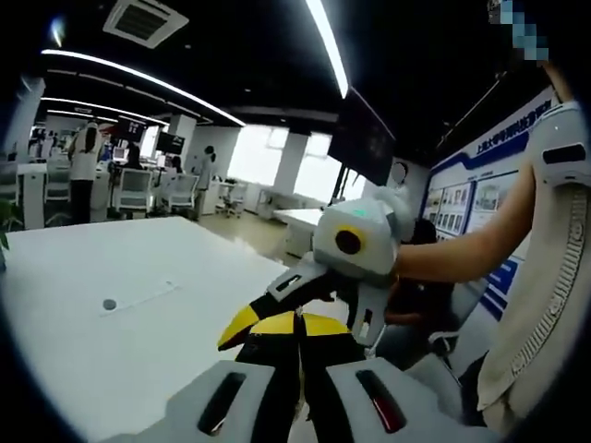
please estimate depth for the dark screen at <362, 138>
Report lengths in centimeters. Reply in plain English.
The range from the camera to the dark screen at <362, 138> is 84.7 cm.

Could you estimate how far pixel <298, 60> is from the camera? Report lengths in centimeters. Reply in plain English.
The z-distance from the camera to pixel <298, 60> is 222.0 cm.

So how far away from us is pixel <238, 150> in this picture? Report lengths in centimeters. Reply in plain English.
Along the camera's viewing axis, pixel <238, 150> is 542.1 cm out.

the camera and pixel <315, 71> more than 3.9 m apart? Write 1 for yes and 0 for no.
0

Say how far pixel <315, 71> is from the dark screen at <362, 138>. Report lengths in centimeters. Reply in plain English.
The actual distance between pixel <315, 71> and the dark screen at <362, 138> is close to 258.2 cm.

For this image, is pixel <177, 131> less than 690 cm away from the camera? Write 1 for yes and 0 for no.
1

